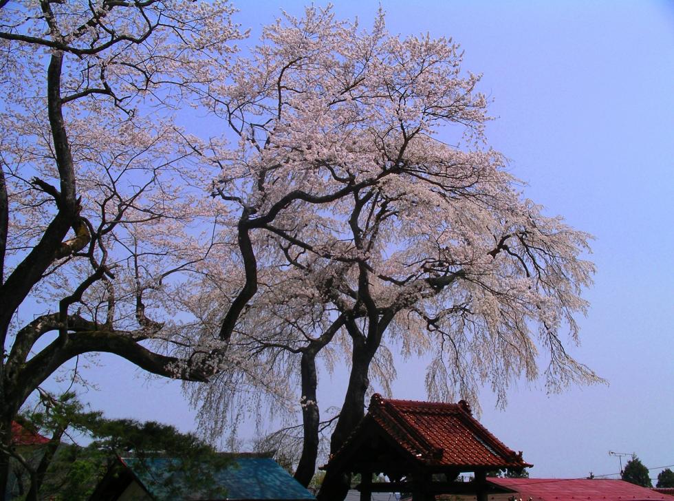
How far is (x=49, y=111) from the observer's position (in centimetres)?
849

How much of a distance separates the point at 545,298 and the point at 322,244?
4.69 meters

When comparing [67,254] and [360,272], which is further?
[360,272]

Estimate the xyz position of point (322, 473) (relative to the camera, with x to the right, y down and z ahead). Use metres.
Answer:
(-0.53, 8.37, 23.66)

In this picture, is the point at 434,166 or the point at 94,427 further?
the point at 434,166

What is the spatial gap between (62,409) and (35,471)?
0.80 m

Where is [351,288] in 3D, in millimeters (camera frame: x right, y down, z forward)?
(321, 853, 14359)

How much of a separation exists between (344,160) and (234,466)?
5.58 m

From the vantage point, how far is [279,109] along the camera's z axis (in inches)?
456

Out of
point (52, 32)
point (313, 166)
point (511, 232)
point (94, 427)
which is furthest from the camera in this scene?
point (511, 232)

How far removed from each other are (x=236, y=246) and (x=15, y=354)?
5.30 metres

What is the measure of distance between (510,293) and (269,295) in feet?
15.8

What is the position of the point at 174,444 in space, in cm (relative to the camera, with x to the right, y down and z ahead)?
(-191, 228, 742)

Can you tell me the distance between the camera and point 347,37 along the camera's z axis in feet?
38.5

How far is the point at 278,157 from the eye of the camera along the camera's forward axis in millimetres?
11375

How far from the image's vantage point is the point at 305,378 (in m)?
12.6

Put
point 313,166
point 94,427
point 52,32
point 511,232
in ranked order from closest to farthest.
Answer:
point 94,427 < point 52,32 < point 313,166 < point 511,232

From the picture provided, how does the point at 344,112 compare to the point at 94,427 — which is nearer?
the point at 94,427

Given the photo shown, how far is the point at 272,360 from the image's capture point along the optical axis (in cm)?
1385

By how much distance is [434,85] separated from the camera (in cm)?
1118

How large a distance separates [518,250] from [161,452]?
9488mm

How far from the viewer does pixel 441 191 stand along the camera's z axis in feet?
41.5

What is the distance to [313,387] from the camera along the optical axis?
1258 centimetres
